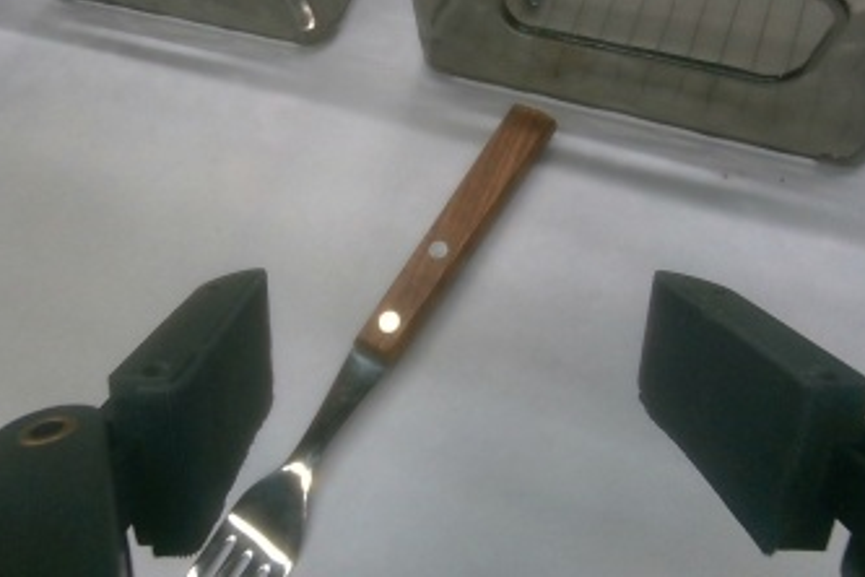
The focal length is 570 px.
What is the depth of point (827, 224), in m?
0.168
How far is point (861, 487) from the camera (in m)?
0.063
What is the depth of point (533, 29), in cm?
17.3
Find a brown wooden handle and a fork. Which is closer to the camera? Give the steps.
Brown wooden handle: at (526, 128), depth ≈ 18.8 cm
Fork: at (253, 544), depth ≈ 16.0 cm
Comparison: 16.0 < 18.8
Answer: fork
